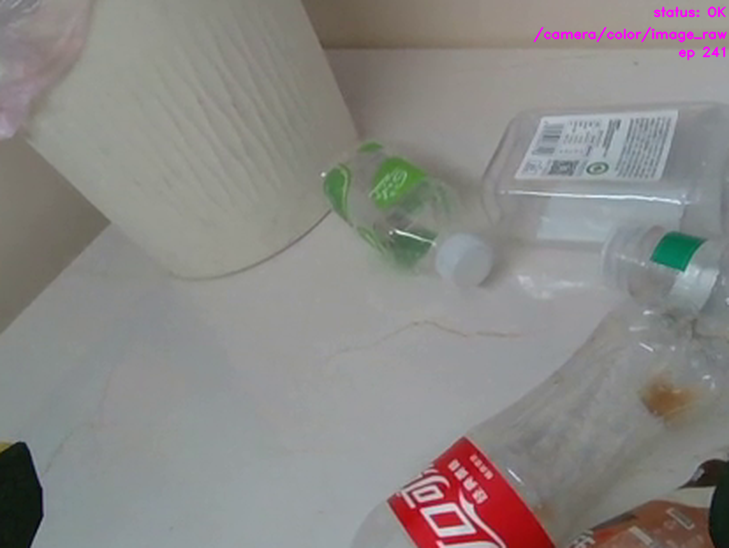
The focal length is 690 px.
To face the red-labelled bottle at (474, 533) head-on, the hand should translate 1.6 in to the right and 6.2 in down.
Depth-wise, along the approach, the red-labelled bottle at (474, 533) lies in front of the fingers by 4.9 in.
